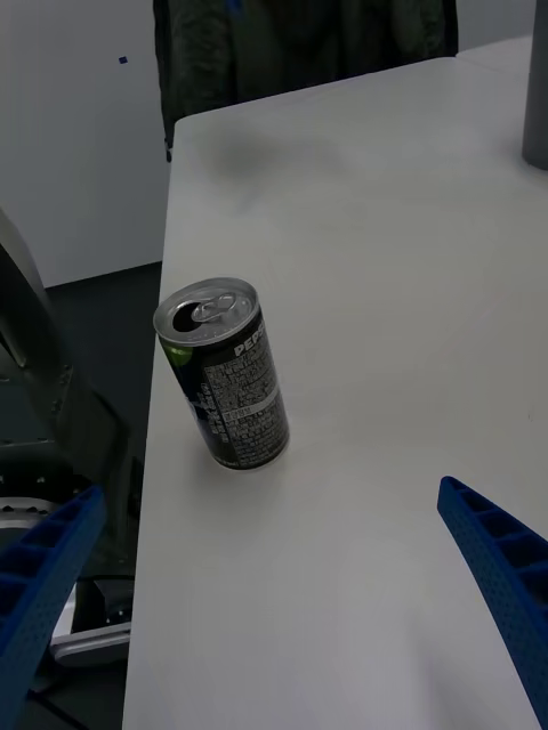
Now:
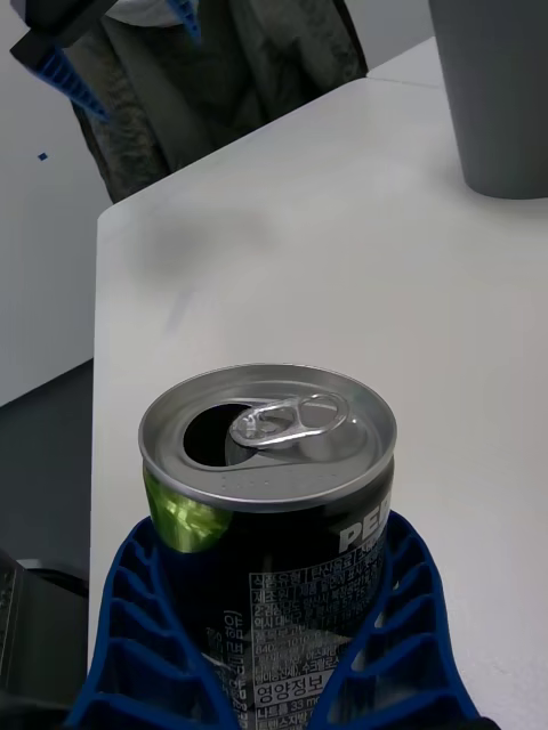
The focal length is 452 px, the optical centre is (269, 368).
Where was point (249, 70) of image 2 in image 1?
[338, 13]
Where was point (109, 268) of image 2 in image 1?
[176, 158]
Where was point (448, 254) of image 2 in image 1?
[490, 204]
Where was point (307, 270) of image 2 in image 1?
[365, 194]
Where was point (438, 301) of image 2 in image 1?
[475, 235]
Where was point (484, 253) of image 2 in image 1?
[522, 209]
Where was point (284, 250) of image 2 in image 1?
[346, 175]
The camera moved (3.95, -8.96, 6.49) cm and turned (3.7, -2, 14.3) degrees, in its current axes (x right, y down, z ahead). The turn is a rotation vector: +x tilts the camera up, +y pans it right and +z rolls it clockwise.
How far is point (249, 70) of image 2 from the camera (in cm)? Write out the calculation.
In image 1: (338, 13)
Lens distortion: too large to triangulate
Depth by eye ≈ 92.9 cm
